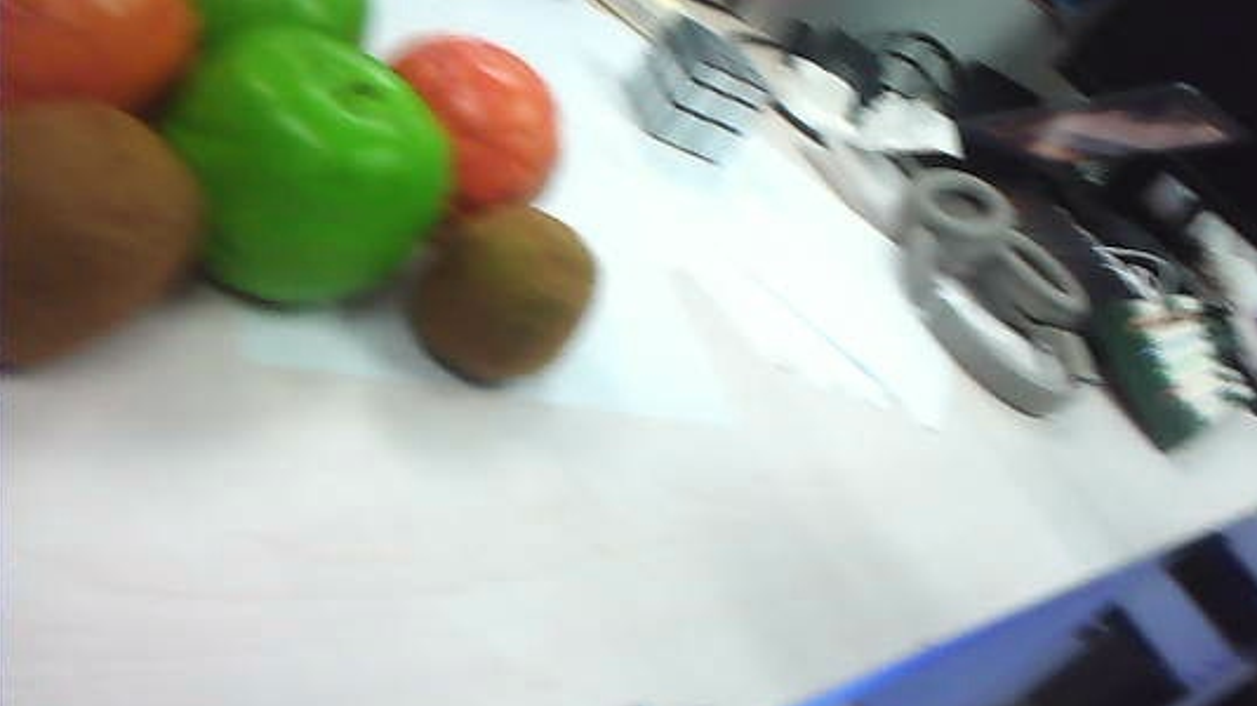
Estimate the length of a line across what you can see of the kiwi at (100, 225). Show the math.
Real span ≈ 5.8 cm
Edges: (100, 104), (100, 332)
Span in the image = 332 - 104 = 228 px
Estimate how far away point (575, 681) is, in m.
0.298
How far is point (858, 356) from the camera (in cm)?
59.3
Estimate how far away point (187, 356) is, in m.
0.293
